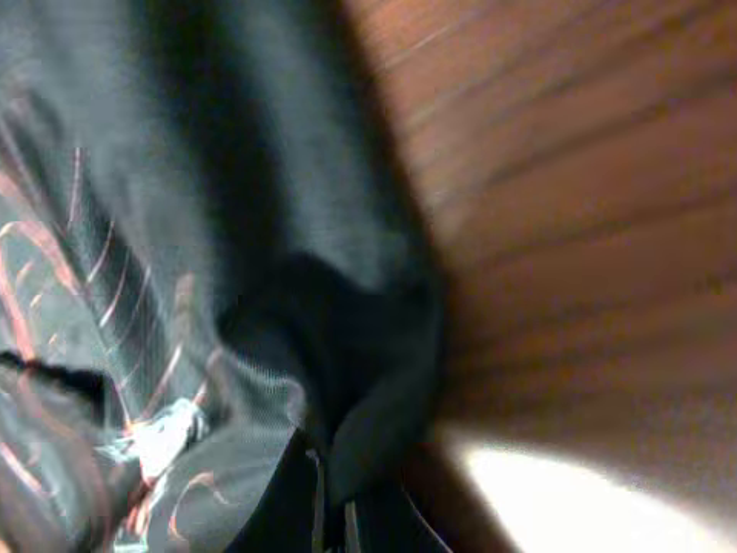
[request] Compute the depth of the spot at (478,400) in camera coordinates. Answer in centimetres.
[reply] Approximately 8.3 cm.
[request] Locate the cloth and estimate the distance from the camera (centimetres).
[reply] (76,231), 13.3 cm
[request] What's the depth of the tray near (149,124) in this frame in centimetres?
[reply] Tray not visible.
